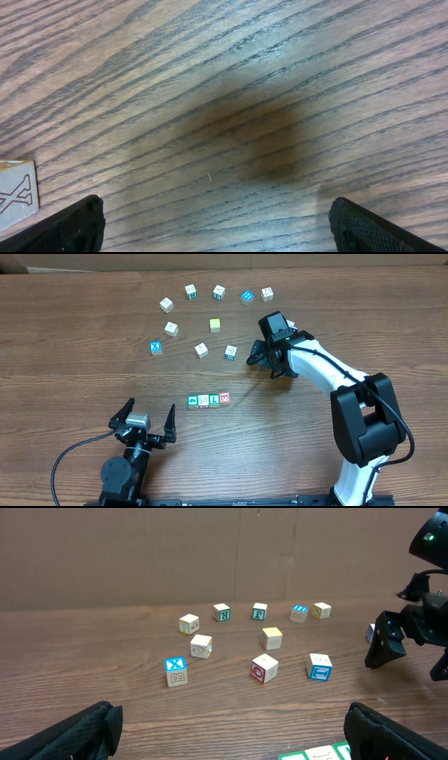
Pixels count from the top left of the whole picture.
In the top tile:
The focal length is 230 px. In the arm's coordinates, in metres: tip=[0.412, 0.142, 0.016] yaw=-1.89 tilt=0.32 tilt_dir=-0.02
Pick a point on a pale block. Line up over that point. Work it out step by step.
Pale block: pixel (15, 190)
Spot straight below the gripper: (226, 186)
Offset right in the picture ≈ -0.111 m
Offset up in the picture ≈ -0.003 m
Picture right, in the arm's axes = (cos(yaw), sin(yaw)) = (cos(-1.89), sin(-1.89)) = (-0.314, -0.949)
Picture up, in the arm's axes = (-sin(yaw), cos(yaw)) = (0.949, -0.314)
Move = offset right · picture right + offset up · picture up = -0.111 · (-0.314, -0.949) + (-0.003) · (0.949, -0.314) = (0.032, 0.106) m
Goal = tip + move = (0.412, 0.142) + (0.032, 0.106) = (0.444, 0.248) m
Length of the move = √(0.032² + 0.106²) = 0.111 m
Lined up before the move (within 0.02 m)? 0.111 ≥ 0.02, so no
